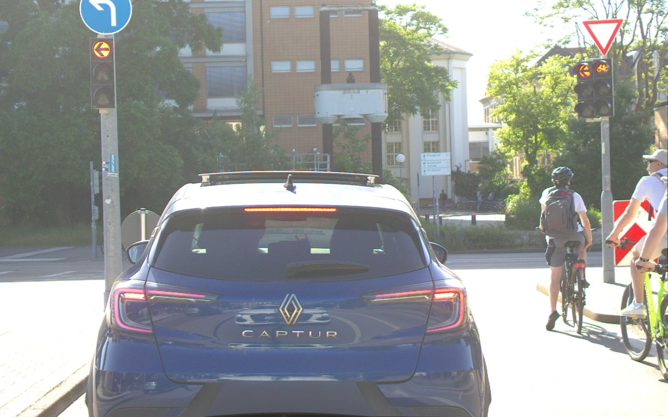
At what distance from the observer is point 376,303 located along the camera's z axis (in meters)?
4.94

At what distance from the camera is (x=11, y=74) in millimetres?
51806

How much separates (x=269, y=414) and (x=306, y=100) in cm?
7503

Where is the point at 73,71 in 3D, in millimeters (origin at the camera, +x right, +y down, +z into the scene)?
(-11081, -5655, 51181)

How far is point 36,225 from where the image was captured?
5561cm

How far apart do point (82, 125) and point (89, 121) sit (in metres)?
0.47

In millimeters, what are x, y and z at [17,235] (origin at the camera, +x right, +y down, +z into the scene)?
(-14145, 1395, 53711)

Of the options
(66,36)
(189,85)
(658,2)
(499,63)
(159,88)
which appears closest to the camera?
(66,36)

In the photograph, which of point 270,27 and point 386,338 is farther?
point 270,27

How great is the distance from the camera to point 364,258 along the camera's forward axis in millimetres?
4943

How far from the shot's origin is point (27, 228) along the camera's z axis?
55709mm

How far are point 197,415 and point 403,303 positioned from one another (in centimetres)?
96

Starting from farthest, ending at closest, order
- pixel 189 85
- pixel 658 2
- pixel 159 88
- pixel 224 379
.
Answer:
pixel 658 2
pixel 189 85
pixel 159 88
pixel 224 379

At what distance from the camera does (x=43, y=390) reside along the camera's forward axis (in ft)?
27.6

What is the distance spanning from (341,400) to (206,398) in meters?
0.55

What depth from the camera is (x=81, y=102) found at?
52.3m

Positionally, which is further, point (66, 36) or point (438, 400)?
point (66, 36)

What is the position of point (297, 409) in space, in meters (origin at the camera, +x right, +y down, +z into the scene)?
(-0.14, 0.84, 4.89)

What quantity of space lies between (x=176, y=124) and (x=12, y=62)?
13401 mm

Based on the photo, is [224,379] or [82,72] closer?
[224,379]

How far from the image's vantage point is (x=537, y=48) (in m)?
71.6

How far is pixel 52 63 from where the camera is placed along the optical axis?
53563 mm

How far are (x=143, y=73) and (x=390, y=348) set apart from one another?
4996 cm
